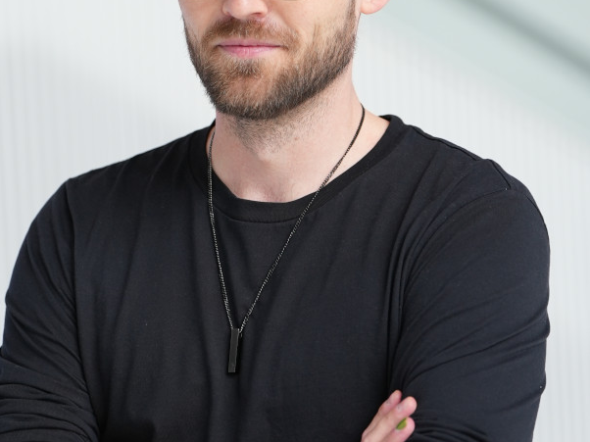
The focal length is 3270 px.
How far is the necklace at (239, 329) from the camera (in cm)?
266.0
